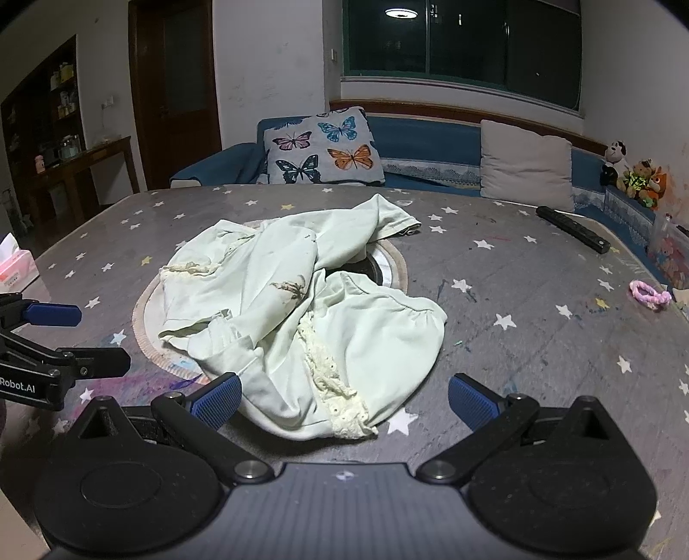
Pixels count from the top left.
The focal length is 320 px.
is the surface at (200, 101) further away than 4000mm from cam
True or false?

false

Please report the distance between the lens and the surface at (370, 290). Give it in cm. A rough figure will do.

The surface at (370, 290) appears at a camera distance of 32cm.

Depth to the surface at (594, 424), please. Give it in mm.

Measured from the camera, the surface at (594, 424) is 63mm away.

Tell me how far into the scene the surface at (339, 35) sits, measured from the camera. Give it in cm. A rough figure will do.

Seen from the camera, the surface at (339, 35) lies at a depth of 189cm.

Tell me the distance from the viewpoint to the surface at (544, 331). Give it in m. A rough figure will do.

The z-distance from the camera to the surface at (544, 331) is 0.28m.

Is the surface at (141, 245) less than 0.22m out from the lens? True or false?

false

